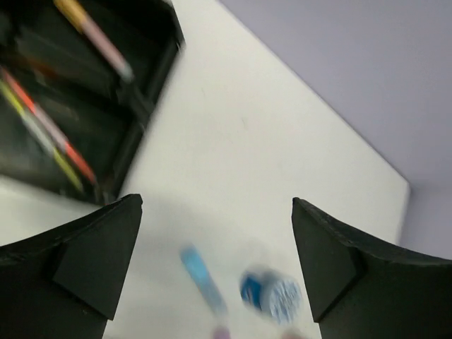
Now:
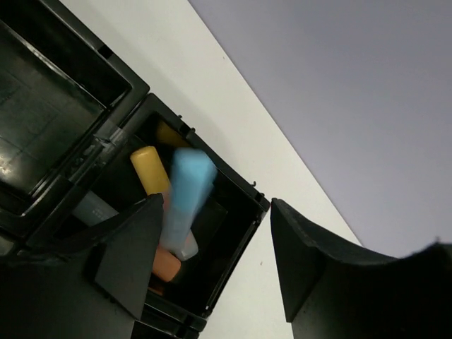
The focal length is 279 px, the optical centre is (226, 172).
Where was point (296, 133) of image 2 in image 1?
out of view
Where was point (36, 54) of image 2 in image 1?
out of view
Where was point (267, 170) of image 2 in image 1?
[188, 10]
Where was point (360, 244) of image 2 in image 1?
[304, 82]
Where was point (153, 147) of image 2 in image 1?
out of view
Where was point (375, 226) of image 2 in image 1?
[303, 50]
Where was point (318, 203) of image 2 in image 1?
[249, 42]
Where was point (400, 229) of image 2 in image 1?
[320, 41]
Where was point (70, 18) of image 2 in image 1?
out of view
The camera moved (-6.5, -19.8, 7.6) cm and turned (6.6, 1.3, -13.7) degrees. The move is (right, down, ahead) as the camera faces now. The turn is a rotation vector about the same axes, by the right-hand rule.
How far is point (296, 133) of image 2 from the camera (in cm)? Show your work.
Match in image 1: out of view, so can't triangulate
Depth by eye: about 35.7 cm
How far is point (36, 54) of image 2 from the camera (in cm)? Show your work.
Match in image 1: out of view, so can't triangulate
Depth by eye: about 21.6 cm
